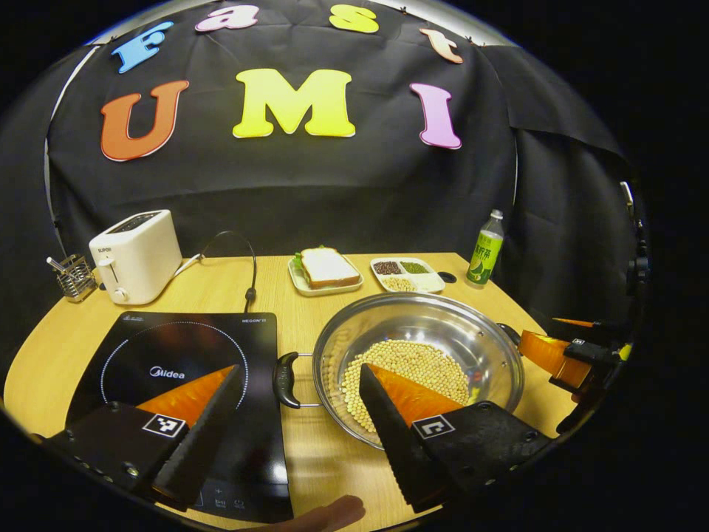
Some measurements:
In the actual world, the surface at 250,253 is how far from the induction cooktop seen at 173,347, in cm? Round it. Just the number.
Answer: 47
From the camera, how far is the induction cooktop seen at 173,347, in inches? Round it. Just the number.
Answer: 8
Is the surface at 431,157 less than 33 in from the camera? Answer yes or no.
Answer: Yes
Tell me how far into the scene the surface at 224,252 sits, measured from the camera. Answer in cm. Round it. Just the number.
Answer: 62
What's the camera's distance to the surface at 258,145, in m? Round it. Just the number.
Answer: 0.53
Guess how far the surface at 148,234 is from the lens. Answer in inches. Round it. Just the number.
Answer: 12
